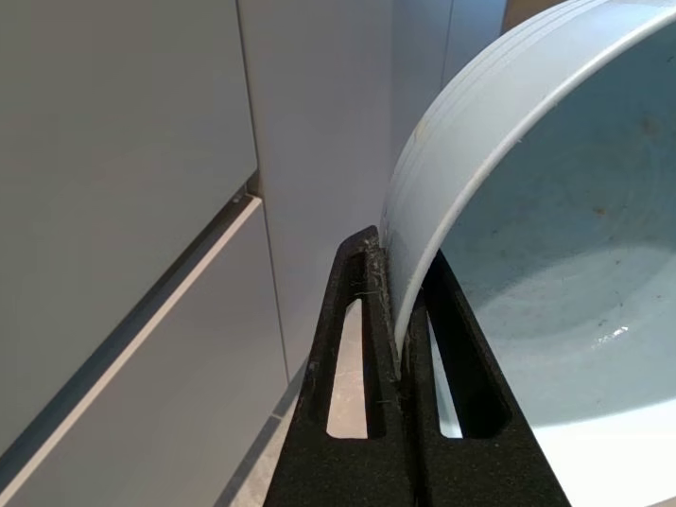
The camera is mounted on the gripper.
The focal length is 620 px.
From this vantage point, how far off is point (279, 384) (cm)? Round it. 70 cm.
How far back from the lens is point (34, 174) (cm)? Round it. 29 cm or so.
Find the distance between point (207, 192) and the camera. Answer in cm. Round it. Approximately 43 cm.
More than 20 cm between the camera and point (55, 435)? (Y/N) Y
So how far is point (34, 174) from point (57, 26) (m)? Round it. Approximately 0.07 m.
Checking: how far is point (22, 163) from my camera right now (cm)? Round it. Looks like 28 cm.
